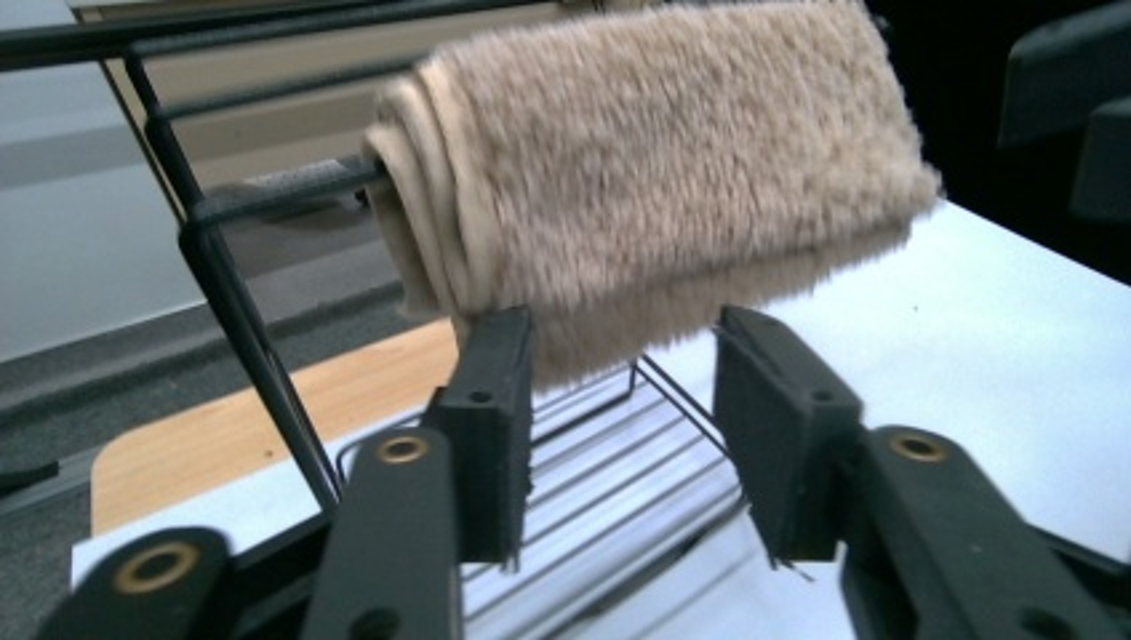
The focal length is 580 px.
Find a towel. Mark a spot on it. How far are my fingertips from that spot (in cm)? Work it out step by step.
Where the fingertips would meet: pixel (618, 353), depth ≈ 11.2 cm
Towel: pixel (654, 174), depth ≈ 11.9 cm
Ahead = object depth − fingertip depth = 11.9 − 11.2 = 0.7 cm
Right of the fingertips ≈ 0.8 cm
Down from the fingertips ≈ -3.7 cm
Straight-line distance = √(ahead² + right² + down²) = √(0.7² + 0.8² + (-3.7)²) = 3.8 cm
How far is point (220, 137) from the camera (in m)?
1.14
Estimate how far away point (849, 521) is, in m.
0.07
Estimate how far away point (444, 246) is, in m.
0.11
